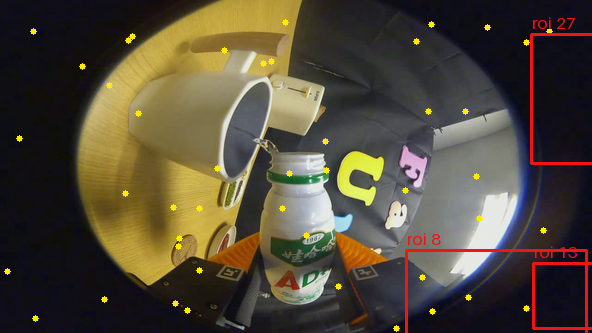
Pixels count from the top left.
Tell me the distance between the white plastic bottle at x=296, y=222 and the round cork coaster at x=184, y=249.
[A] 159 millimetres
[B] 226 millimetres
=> [B] 226 millimetres
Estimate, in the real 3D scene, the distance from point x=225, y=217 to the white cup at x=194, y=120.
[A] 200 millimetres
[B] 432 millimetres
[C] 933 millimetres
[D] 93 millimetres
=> [B] 432 millimetres
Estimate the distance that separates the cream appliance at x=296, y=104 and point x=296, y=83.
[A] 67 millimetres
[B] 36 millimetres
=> [A] 67 millimetres
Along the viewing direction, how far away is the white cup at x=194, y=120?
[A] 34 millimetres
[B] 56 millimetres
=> [B] 56 millimetres
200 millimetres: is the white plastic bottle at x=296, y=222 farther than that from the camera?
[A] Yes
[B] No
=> [B] No
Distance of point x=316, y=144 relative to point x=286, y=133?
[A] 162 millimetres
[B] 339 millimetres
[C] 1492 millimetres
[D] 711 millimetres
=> [A] 162 millimetres
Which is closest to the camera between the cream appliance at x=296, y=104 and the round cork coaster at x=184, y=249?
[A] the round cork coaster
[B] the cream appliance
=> [A] the round cork coaster
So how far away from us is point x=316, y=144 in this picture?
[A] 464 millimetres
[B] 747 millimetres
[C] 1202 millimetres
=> [B] 747 millimetres
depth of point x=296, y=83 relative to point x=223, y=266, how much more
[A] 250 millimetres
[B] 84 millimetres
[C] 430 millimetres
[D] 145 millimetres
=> [A] 250 millimetres
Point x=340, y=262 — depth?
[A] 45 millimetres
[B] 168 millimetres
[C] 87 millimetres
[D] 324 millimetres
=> [C] 87 millimetres
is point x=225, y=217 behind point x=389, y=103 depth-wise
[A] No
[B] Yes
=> [A] No
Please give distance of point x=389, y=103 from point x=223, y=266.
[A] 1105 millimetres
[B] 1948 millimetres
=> [A] 1105 millimetres
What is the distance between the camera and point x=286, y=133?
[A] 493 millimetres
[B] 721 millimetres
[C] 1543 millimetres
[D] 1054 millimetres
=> [B] 721 millimetres
